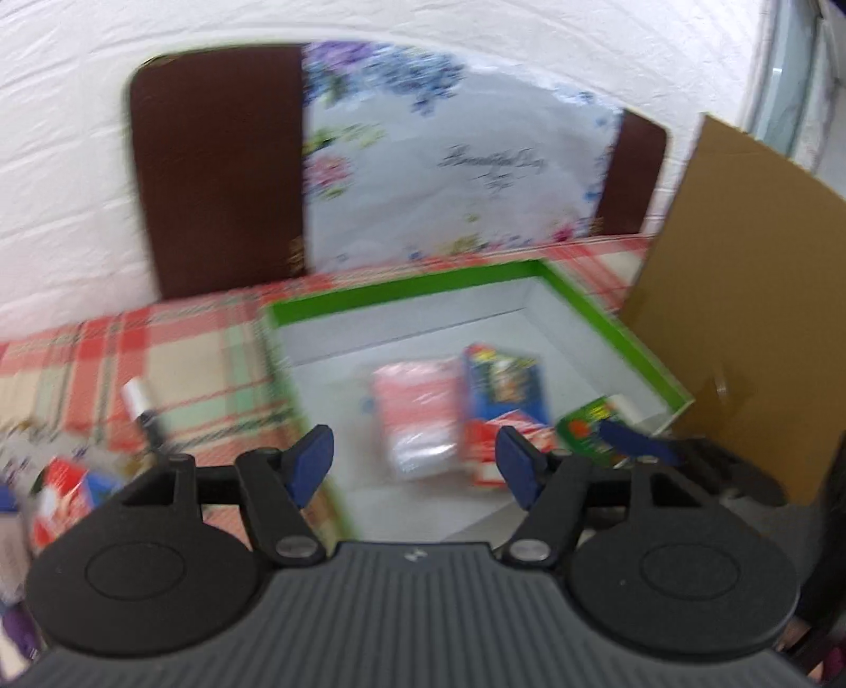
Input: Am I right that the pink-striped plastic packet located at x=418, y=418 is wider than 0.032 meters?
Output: Yes.
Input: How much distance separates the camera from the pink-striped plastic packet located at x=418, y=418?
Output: Its depth is about 25.4 centimeters.
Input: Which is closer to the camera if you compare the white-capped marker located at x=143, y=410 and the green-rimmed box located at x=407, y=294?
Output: The white-capped marker is nearer.
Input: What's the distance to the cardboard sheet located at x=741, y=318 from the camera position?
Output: It's 23.8 centimeters away.
